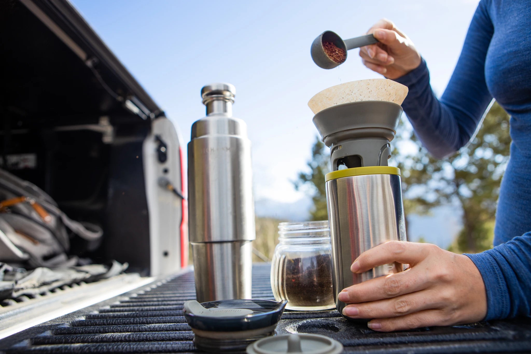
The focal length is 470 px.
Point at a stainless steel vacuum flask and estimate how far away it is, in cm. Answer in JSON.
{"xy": [221, 199], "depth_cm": 58.0}
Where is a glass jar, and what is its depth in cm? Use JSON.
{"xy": [302, 266], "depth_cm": 60.6}
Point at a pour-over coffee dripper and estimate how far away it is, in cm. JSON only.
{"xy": [361, 174], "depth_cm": 51.8}
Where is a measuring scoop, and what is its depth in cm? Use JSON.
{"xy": [339, 43], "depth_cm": 70.4}
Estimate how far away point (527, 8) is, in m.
0.704
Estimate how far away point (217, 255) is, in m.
0.576
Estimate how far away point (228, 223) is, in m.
0.576
